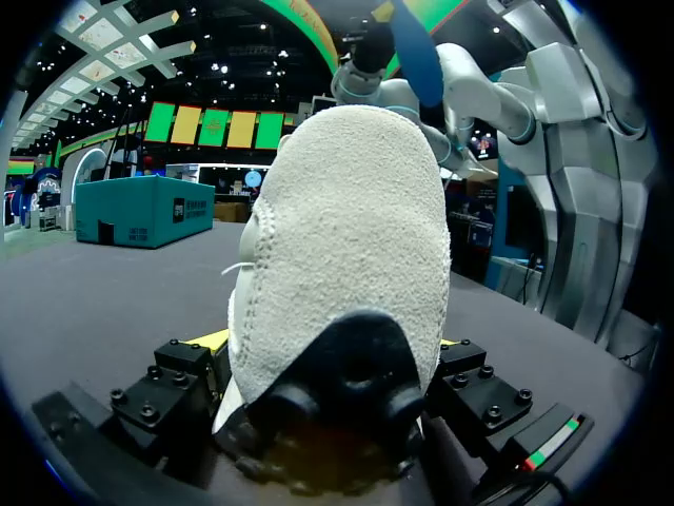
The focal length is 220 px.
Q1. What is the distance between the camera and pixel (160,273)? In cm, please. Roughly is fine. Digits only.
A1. 23

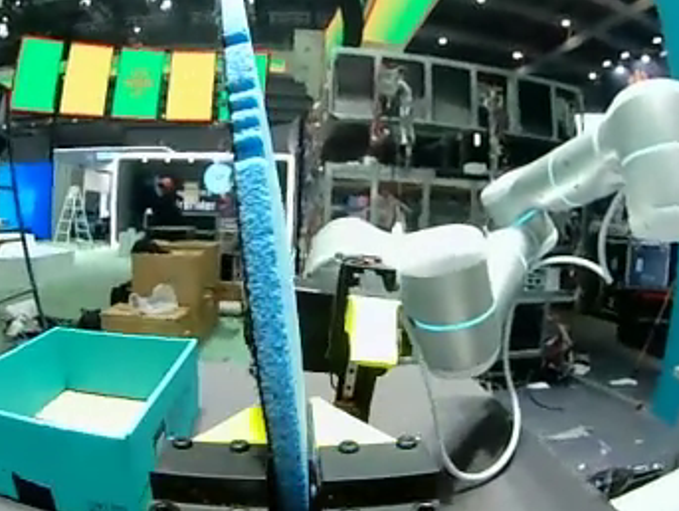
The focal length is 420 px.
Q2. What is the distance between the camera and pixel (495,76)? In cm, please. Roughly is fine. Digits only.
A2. 242

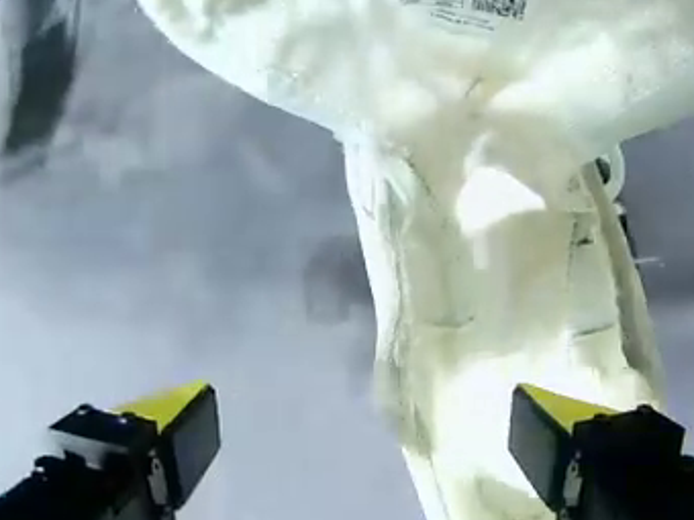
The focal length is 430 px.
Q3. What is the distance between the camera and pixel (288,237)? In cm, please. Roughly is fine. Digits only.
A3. 21

